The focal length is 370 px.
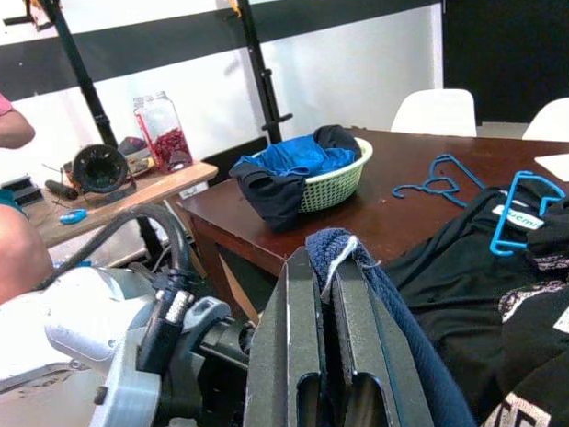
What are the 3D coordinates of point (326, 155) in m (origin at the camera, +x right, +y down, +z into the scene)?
(0.093, -0.126, 0.814)

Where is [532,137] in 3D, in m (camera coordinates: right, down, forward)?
(0.659, -0.201, 0.977)

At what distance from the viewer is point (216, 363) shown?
209 mm

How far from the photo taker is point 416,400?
0.209 feet

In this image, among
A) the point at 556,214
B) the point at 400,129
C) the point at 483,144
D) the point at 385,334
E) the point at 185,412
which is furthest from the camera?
the point at 400,129

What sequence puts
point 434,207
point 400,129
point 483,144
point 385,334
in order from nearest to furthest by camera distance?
point 385,334 → point 434,207 → point 483,144 → point 400,129

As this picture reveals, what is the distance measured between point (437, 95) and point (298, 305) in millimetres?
1312

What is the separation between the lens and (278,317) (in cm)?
7.8

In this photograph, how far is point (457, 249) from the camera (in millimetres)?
549

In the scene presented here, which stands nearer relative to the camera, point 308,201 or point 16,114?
point 308,201

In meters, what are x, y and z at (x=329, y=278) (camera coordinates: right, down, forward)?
(0.011, 0.015, 0.089)

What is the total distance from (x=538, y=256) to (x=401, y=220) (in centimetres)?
26.7

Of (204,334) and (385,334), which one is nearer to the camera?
(385,334)

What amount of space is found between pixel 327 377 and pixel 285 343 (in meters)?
0.01

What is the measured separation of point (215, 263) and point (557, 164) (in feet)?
2.59

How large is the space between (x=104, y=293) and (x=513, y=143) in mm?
964

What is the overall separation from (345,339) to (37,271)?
0.93m

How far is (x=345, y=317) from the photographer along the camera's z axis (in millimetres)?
75

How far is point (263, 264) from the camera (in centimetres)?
73.9

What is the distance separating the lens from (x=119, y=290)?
245 mm

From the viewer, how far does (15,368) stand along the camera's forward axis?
25.3cm

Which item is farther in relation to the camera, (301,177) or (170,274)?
(301,177)

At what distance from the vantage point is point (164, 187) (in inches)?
47.19
